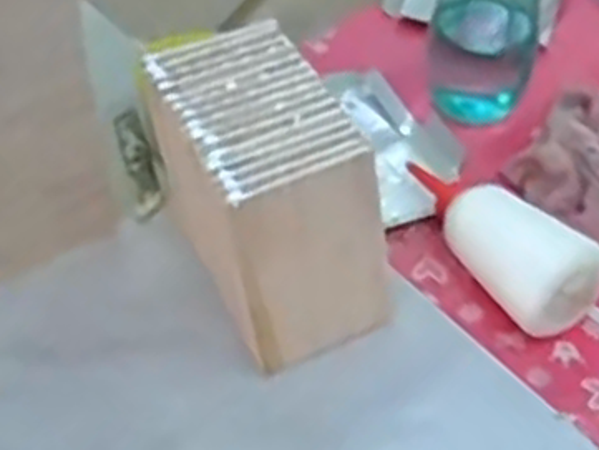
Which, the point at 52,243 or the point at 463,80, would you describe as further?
the point at 463,80

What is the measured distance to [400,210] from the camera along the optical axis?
2.243 feet

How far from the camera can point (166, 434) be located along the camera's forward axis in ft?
1.775

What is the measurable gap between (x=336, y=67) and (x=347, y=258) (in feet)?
0.950

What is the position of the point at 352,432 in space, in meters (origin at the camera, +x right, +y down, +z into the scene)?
(0.028, 0.111, 0.538)

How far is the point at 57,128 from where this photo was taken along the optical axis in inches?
21.68

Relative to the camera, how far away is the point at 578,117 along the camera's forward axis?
2.407 ft

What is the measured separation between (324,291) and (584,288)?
0.507 feet

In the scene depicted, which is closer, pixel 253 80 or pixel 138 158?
pixel 253 80

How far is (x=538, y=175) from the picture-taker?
686mm

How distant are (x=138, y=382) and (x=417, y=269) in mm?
197

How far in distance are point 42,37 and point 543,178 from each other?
1.121 ft

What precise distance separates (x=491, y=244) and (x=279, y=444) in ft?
0.604

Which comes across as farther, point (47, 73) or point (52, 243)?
point (52, 243)

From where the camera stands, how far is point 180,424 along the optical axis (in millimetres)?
545

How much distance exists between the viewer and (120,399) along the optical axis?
1.822 ft

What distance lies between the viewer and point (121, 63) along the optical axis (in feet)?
2.548

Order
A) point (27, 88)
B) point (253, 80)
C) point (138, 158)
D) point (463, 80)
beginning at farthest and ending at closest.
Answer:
1. point (463, 80)
2. point (138, 158)
3. point (253, 80)
4. point (27, 88)

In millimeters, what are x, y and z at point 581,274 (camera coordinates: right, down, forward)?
(164, 29, 585)

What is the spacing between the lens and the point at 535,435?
0.547 metres

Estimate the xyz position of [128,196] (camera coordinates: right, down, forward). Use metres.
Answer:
(-0.109, -0.018, 0.657)

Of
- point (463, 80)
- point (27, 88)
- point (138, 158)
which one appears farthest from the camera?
point (463, 80)

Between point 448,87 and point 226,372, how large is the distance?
12.30 inches
